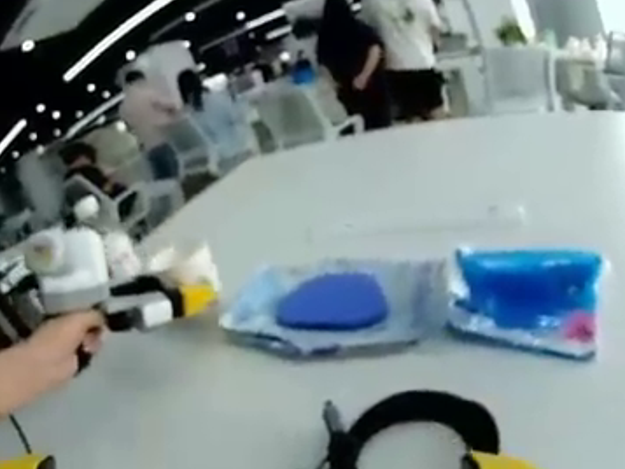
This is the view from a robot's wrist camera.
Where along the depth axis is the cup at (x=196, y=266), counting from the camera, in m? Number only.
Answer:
0.376
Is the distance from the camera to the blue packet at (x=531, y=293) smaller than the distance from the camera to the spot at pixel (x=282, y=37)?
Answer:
yes
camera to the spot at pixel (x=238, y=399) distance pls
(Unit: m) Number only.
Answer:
0.276
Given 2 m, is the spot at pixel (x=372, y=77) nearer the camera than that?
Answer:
no
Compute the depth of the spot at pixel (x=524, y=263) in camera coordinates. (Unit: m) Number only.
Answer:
0.261
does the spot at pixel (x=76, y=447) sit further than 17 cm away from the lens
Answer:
yes
